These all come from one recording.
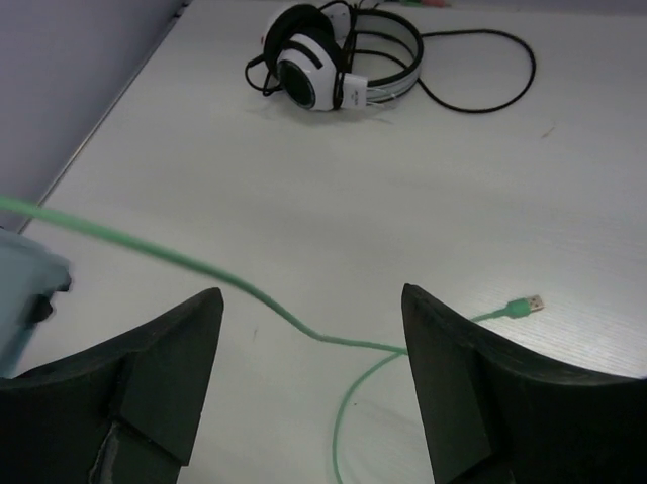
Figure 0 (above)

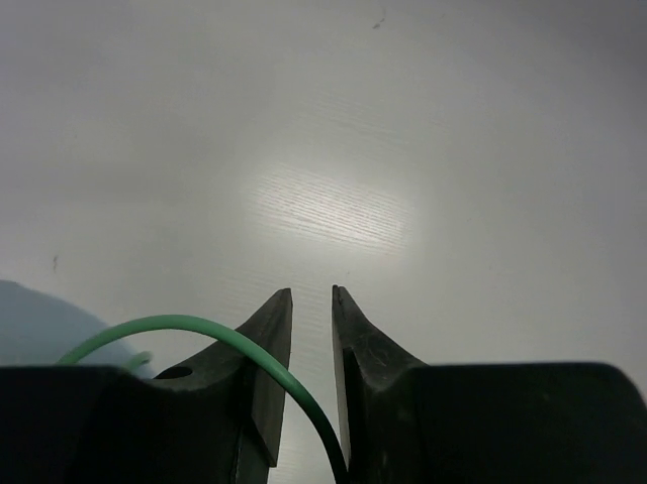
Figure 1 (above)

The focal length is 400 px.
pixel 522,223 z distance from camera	43.9 cm.
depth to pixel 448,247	41.2 cm.
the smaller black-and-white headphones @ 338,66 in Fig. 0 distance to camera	46.0 cm.
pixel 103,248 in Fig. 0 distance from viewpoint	53.2 cm.
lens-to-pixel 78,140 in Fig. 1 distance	33.8 cm.
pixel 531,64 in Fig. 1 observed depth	47.0 cm.
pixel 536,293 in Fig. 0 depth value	36.6 cm.
